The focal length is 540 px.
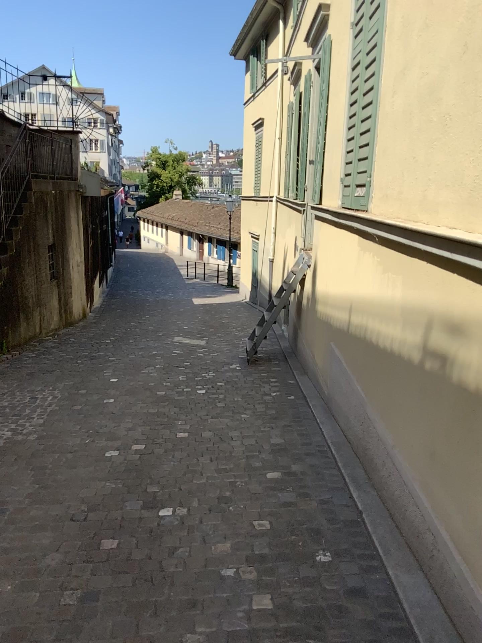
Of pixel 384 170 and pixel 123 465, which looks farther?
pixel 123 465

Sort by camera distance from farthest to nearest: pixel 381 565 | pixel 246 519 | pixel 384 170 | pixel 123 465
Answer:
pixel 123 465 → pixel 384 170 → pixel 246 519 → pixel 381 565

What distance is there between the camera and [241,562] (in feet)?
8.07

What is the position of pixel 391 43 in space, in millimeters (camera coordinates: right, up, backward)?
(852, 1577, -3064)

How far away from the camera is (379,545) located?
2543 millimetres

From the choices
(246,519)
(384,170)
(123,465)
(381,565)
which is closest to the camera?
(381,565)

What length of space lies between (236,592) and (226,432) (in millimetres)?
2023

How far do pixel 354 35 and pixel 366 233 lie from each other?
149cm

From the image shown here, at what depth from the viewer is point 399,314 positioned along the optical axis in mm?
2803

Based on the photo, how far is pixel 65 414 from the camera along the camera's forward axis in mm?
4758

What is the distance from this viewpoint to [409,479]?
2480 millimetres

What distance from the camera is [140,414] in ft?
15.5

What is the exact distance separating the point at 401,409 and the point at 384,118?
175 cm

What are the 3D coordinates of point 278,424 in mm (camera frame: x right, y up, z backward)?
(304, -869, -4457)

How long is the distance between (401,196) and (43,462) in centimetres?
289

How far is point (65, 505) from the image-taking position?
3.07 m

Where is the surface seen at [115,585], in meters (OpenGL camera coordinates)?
(-0.55, -1.14, -2.32)

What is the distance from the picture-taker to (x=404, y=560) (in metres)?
2.39

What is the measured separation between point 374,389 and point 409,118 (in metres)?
1.53

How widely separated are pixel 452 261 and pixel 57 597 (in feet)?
6.96

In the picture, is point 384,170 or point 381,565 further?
point 384,170

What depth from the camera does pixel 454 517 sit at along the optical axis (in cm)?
201
